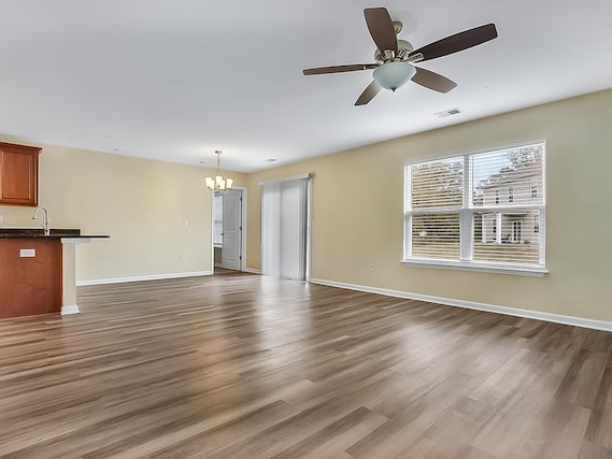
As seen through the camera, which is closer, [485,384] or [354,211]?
[485,384]

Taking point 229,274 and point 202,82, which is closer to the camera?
point 202,82

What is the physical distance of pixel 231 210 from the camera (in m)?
8.80

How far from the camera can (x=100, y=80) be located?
327 centimetres

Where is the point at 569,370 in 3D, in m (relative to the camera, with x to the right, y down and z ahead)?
(1.94, 1.04, 2.49)

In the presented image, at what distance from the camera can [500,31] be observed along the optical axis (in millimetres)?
2509

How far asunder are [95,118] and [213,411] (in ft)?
13.8

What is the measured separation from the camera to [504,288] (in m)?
4.22

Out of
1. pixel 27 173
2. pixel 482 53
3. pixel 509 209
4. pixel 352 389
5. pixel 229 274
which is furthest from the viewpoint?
pixel 229 274

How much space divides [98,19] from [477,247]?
4663 mm

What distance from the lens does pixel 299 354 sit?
2.76 m

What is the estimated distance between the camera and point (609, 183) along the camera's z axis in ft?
11.5

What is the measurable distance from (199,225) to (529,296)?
20.5 ft

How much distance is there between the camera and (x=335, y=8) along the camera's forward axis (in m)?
2.25

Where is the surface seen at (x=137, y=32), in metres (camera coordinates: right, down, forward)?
(-1.27, -1.48, 2.51)

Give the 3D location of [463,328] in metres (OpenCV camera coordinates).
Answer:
(1.65, 1.04, 3.56)

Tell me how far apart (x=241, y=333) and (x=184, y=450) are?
1.76 metres

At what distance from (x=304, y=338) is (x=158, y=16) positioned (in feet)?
9.27

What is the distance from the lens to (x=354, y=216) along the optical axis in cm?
596

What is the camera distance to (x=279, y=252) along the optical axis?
24.4 ft

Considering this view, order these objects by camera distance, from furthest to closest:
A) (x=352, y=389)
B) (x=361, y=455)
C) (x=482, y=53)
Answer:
1. (x=482, y=53)
2. (x=352, y=389)
3. (x=361, y=455)

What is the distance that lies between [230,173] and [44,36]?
5.63 meters

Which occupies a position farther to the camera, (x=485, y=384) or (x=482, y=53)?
(x=482, y=53)
